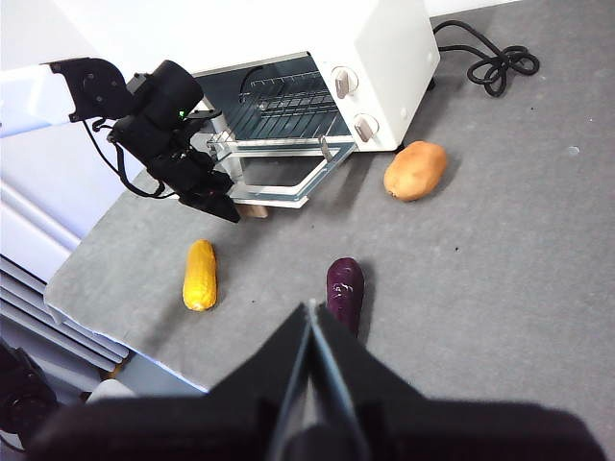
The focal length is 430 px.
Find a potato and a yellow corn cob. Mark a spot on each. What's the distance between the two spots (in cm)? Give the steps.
Potato: pixel (415, 170), depth ≈ 53.6 cm
Yellow corn cob: pixel (199, 287), depth ≈ 60.8 cm
Difference across the image ≈ 32.6 cm
Depth difference = 60.8 - 53.6 = 7.2 cm
Distance = √(difference across the image² + depth difference²) = √(32.6² + 7.2²) = 33.4 cm
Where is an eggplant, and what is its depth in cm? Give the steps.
Position in the image: (344, 274)
Edges: (327, 297), (362, 297)
Apparent size = 362 - 327 = 35 px
True size ≈ 4.2 cm
Distance from the camera = focal length × true size / apparent size = 430 × 4.2 / 35 = 51.6 cm
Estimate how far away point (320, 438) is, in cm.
10.0
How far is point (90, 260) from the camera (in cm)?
85.6
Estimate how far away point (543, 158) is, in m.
0.523
